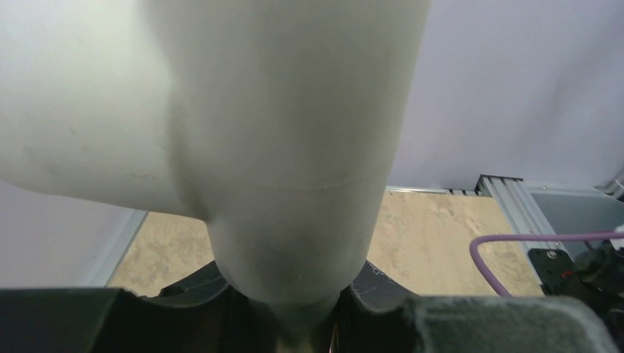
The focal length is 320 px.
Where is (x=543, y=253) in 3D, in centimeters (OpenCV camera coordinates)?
(41.9, 13.7, 57.8)

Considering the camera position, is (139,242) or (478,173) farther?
(478,173)

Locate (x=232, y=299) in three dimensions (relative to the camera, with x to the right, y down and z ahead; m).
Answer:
(-0.018, 0.026, 0.067)

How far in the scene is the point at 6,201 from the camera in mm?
355

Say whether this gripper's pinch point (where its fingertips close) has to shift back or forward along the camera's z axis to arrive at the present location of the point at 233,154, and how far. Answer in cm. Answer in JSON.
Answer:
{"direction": "back", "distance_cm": 9.5}

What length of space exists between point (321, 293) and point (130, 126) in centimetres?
5.2

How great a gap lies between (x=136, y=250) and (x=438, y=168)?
623mm

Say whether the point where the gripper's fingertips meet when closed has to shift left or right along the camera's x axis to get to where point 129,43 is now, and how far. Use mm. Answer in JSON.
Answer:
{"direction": "left", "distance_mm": 21}

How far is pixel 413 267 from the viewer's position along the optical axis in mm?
543

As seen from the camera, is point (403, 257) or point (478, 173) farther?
point (478, 173)

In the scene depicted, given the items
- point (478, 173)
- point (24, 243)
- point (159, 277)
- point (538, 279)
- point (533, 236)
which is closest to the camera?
point (24, 243)

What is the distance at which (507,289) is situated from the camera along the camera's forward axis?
52.1 centimetres

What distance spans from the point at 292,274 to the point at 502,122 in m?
0.683

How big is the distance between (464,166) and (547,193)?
0.637ft

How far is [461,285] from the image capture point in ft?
1.713

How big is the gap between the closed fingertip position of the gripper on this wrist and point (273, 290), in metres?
0.074

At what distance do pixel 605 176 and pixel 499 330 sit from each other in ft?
3.048

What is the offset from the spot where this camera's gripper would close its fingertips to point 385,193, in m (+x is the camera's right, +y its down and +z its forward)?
(0.155, 0.007, 0.525)

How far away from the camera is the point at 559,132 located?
63.6cm

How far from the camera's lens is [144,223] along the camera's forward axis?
0.580 metres

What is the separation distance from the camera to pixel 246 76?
0.047 meters

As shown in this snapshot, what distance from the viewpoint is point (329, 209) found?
6.1 cm

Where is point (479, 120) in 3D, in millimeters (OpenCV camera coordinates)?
(323, -116, 625)

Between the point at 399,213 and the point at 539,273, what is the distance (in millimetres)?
258

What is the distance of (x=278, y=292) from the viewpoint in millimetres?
76

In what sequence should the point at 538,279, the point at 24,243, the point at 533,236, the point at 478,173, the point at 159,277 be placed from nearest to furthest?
the point at 24,243
the point at 159,277
the point at 538,279
the point at 533,236
the point at 478,173

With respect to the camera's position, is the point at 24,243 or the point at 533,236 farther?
the point at 533,236
